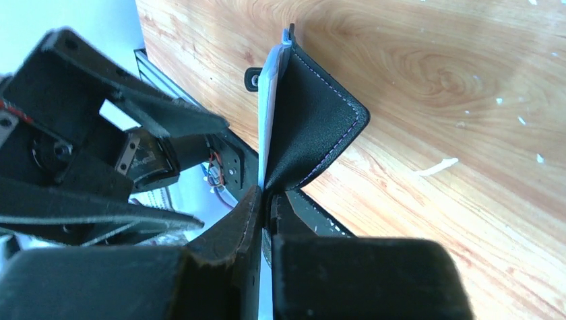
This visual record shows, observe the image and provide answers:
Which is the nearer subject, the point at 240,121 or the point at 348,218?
the point at 348,218

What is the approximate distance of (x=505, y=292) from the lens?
185 mm

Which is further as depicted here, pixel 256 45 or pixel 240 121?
pixel 240 121

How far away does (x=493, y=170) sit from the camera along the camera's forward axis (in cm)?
16.3

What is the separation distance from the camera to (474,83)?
0.154m

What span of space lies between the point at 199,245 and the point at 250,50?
10.18 inches

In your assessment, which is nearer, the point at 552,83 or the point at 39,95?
the point at 552,83

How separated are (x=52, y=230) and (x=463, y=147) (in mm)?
248

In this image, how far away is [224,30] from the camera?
1.042ft

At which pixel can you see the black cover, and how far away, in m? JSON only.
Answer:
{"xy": [314, 126], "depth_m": 0.124}

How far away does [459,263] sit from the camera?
202 mm

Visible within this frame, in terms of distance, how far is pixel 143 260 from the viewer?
33 mm

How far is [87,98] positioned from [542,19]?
0.259 m

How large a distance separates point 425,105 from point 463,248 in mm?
101

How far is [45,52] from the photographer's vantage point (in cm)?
17.5

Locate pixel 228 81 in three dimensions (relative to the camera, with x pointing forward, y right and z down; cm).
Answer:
(35.6, -6.8, -9.7)

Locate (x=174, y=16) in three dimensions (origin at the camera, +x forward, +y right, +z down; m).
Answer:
(0.399, -0.151, -0.201)

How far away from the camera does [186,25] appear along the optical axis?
383 millimetres
